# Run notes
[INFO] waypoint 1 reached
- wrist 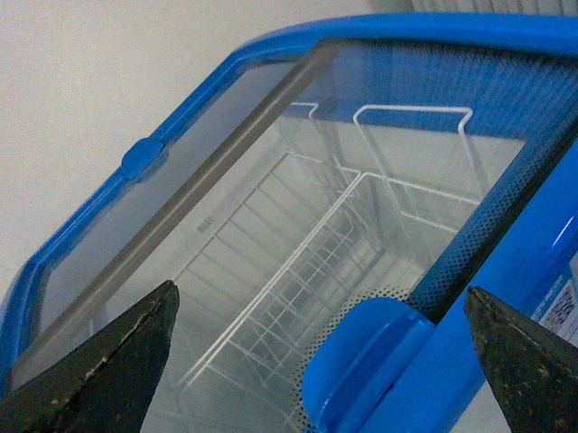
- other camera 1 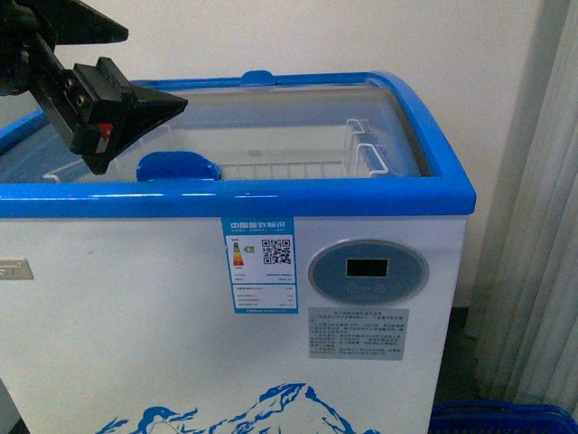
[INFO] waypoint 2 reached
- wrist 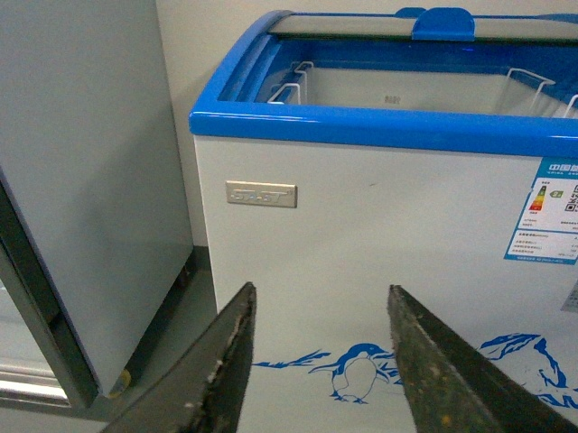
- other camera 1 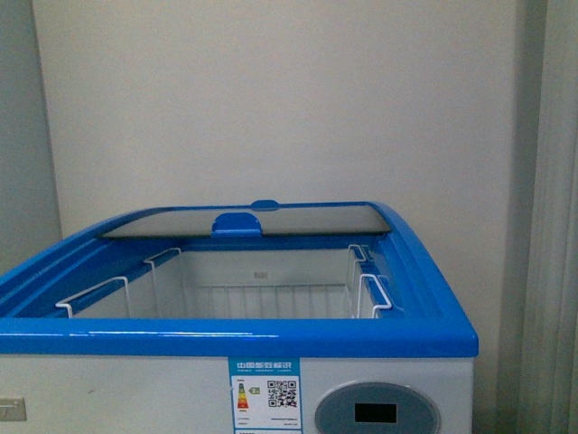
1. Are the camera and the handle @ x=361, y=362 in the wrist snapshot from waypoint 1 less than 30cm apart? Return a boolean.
true
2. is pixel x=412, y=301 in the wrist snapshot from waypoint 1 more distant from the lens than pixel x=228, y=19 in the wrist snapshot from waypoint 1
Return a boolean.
false
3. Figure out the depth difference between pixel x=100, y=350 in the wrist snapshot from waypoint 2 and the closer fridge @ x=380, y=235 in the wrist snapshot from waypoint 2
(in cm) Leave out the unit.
38.3
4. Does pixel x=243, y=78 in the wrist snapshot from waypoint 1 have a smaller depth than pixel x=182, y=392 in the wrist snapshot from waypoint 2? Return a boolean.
false
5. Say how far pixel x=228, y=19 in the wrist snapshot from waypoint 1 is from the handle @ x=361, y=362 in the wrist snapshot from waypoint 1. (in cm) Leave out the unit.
66.5
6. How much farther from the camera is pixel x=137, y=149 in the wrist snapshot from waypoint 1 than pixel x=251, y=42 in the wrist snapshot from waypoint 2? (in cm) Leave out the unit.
12.1
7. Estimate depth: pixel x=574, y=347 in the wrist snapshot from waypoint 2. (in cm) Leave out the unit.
39.3
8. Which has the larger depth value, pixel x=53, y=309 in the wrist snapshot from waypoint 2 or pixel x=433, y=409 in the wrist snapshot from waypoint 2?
pixel x=53, y=309 in the wrist snapshot from waypoint 2
